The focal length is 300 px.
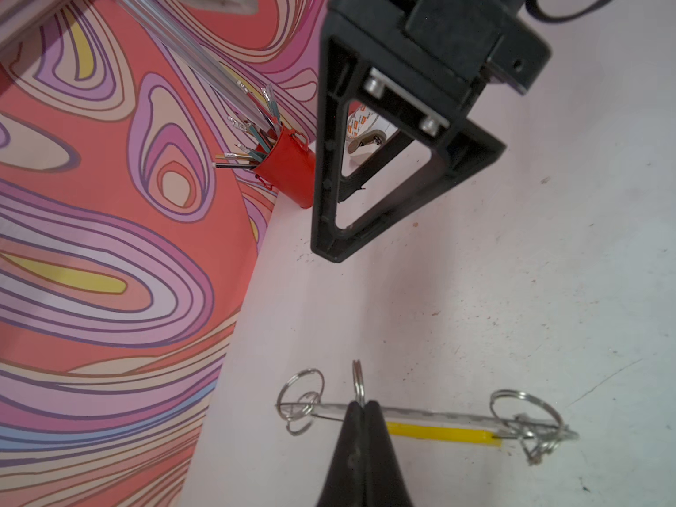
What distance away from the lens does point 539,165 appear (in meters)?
0.265

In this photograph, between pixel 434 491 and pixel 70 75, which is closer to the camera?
pixel 434 491

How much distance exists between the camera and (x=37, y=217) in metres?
0.461

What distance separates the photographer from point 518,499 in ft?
0.595

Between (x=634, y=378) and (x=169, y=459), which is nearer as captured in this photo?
(x=634, y=378)

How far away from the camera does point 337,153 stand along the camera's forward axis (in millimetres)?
106

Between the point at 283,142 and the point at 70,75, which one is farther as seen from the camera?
the point at 70,75

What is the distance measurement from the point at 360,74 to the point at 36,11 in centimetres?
67.1

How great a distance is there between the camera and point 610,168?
8.69 inches

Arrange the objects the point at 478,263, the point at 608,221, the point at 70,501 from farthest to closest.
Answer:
the point at 70,501 > the point at 478,263 > the point at 608,221

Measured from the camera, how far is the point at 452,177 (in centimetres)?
10.2

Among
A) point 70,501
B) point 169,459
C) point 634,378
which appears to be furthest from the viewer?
point 169,459

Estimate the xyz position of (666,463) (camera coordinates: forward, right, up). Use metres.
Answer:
(0.144, 0.175, -0.105)

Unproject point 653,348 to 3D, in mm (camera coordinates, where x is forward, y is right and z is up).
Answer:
(164, 191, -54)

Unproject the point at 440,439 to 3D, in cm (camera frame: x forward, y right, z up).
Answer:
(23.0, 8.2, -13.7)

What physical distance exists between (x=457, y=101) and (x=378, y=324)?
26.4cm

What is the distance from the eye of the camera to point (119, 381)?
0.479m

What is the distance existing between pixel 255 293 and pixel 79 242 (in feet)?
0.871

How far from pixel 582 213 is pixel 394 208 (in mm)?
204

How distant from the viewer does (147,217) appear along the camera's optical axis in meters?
0.552

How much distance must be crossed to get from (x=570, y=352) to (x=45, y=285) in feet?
2.041

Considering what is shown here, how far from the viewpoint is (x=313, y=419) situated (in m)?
0.334

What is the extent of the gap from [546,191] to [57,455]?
0.649 metres
